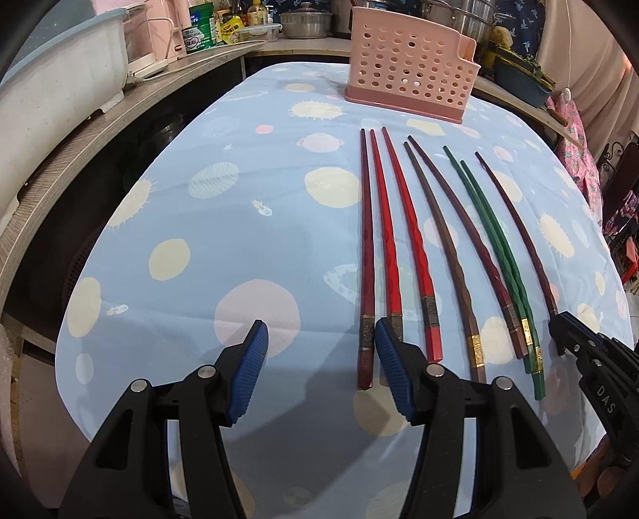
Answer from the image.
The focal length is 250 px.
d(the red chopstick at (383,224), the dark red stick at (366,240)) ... 2.0 centimeters
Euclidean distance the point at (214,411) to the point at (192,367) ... 6.5 centimeters
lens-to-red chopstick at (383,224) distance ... 16.7 centimeters
